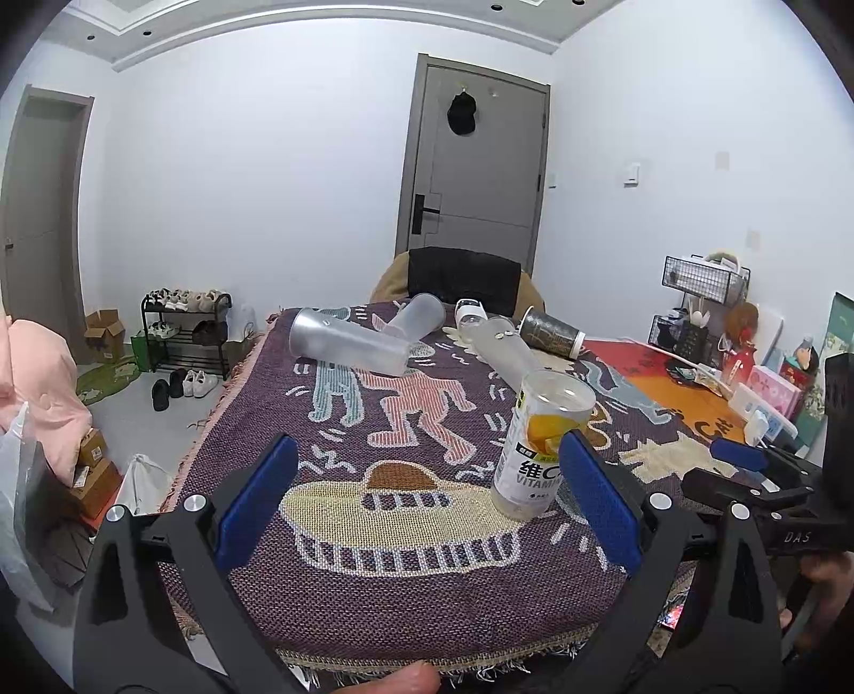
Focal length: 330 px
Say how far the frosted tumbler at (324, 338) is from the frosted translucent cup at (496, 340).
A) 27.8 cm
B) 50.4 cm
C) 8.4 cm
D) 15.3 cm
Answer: A)
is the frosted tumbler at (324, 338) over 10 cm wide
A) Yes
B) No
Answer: B)
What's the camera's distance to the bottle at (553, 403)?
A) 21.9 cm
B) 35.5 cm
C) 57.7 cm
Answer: A)
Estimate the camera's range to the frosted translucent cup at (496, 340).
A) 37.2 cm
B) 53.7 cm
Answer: B)
